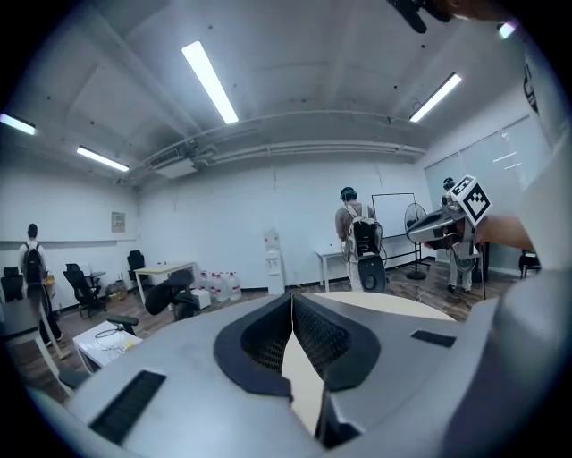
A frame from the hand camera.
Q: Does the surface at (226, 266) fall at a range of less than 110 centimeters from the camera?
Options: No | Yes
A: No
